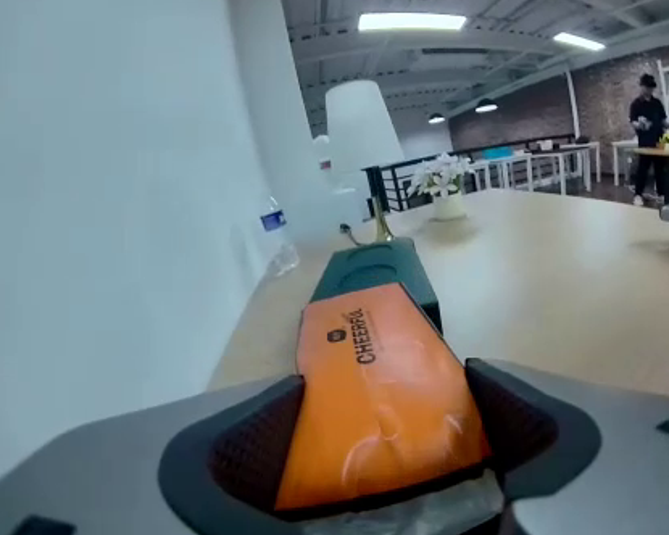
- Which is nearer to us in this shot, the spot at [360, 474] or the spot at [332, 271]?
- The spot at [360, 474]
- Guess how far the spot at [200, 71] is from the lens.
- 51.1 centimeters
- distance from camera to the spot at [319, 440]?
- 9.3 centimeters
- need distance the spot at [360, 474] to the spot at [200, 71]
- 82.3 centimeters
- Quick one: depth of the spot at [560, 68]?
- 228.4 centimeters
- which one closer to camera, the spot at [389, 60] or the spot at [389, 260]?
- The spot at [389, 260]
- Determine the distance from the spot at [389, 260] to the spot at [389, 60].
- 435.8 centimeters
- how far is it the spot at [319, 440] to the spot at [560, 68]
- 565.9 centimeters
